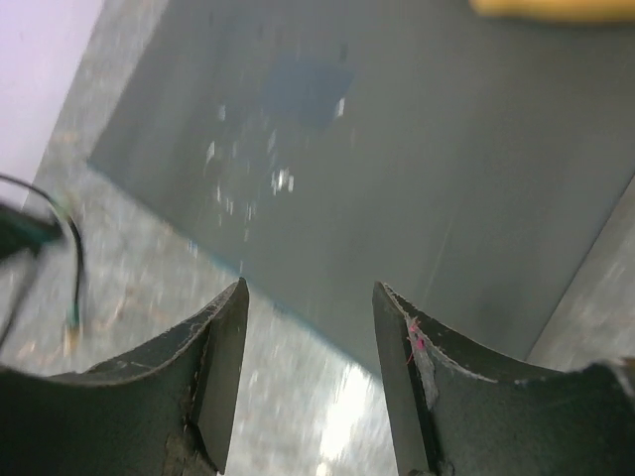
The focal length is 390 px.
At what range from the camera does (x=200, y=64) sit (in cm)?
36.4

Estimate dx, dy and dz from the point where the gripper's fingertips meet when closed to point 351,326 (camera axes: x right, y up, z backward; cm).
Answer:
(2.5, -3.4, -9.5)

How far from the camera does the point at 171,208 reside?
34.1 centimetres

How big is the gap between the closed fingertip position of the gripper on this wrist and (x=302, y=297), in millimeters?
117

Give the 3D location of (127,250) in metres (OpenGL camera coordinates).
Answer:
(-0.206, -0.012, -0.423)

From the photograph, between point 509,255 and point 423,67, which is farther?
point 423,67

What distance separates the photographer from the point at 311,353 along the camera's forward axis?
0.30 m

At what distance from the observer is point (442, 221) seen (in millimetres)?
232

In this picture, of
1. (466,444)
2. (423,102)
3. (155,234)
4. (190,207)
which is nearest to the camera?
(466,444)

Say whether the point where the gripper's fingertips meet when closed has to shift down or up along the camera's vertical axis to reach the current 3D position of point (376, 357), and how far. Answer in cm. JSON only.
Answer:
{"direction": "down", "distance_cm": 5.1}

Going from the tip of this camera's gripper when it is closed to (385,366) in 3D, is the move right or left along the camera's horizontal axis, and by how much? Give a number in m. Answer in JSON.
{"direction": "right", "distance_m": 0.024}

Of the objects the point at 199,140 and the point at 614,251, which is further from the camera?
the point at 199,140

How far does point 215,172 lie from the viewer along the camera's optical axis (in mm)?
325

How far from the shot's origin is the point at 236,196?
1.015 feet

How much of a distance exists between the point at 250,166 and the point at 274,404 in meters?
0.19

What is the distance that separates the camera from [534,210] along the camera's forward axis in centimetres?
21.0

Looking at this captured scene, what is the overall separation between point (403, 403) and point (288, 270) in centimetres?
17.9

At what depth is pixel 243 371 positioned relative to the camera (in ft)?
1.06

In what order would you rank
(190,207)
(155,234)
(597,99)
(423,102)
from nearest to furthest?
(597,99) < (423,102) < (190,207) < (155,234)

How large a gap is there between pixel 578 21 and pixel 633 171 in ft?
0.30

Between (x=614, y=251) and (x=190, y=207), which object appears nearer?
(x=614, y=251)

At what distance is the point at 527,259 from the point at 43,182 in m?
0.60

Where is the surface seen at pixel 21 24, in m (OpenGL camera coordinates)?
(-0.417, 0.304, -0.545)

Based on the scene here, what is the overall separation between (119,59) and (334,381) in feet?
1.61

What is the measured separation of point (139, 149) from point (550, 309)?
367 millimetres

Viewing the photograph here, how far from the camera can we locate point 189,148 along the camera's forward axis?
347 mm

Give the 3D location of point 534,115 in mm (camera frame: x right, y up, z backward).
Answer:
(125, 71, -220)
